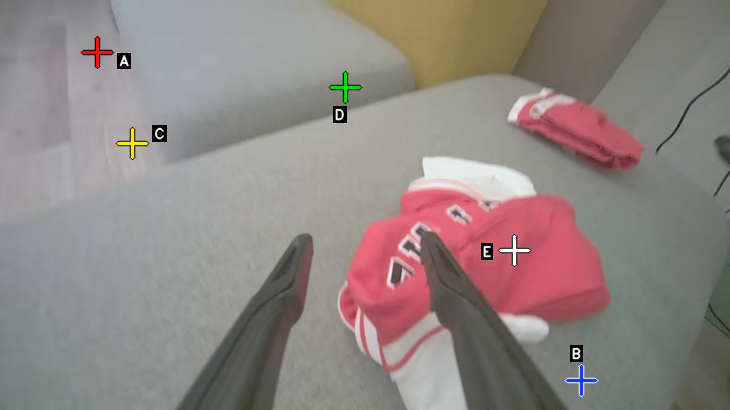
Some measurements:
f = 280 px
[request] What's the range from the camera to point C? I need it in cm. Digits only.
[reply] 85.9
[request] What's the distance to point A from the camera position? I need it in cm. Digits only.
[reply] 122.0
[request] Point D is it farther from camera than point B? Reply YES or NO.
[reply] YES
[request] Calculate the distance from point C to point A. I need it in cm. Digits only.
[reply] 82.2
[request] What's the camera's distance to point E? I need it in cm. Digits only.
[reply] 20.3
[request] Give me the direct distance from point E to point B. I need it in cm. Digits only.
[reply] 12.4
